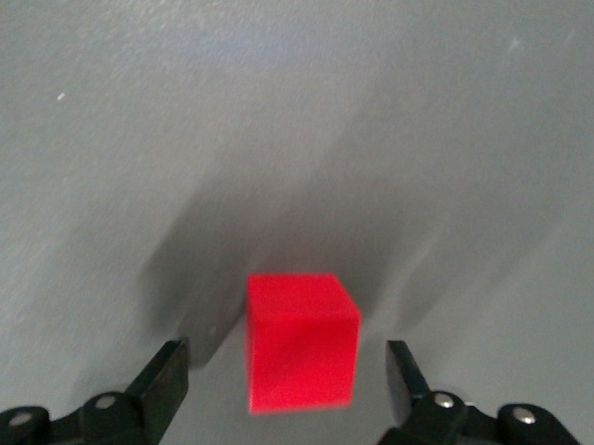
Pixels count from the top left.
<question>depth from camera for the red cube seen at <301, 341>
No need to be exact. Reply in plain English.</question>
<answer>121mm or so.</answer>
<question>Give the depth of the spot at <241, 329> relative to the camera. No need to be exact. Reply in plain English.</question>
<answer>About 158mm.</answer>
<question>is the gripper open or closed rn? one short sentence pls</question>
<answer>The gripper is open, with its two jaws apart.</answer>
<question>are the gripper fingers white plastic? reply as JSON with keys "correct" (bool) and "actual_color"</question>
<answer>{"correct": false, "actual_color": "black"}</answer>
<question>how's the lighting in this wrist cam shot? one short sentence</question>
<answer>The lighting is uneven, with soft dark shadows across the surface.</answer>
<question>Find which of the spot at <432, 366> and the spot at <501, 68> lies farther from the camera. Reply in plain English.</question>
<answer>Probably the spot at <432, 366>.</answer>
